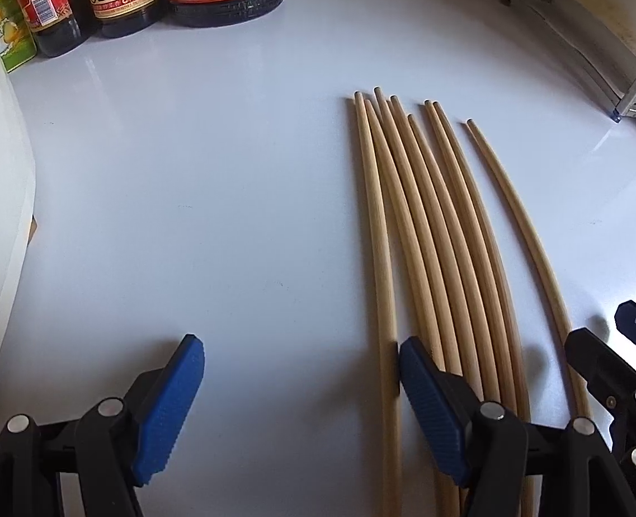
Question: Estimate the distance between the camera and pixel x=403, y=147. [centimeters]
Answer: 16cm from the camera.

Question: What distance separates pixel x=172, y=315 from the camera? [centimeters]
Answer: Its depth is about 13cm.

Question: What's the camera depth reading for pixel x=435, y=324? [centimeters]
Answer: About 13cm from the camera.

Question: Say the depth of pixel x=232, y=68. [centimeters]
Answer: 19cm from the camera.

Question: Pick the nearer of pixel x=223, y=109 and pixel x=250, y=286.
Answer: It looks like pixel x=250, y=286 is nearer.

Question: If I'm looking through this camera, how far away is pixel x=442, y=194? [centimeters]
Answer: Pixel x=442, y=194 sits about 15cm away.

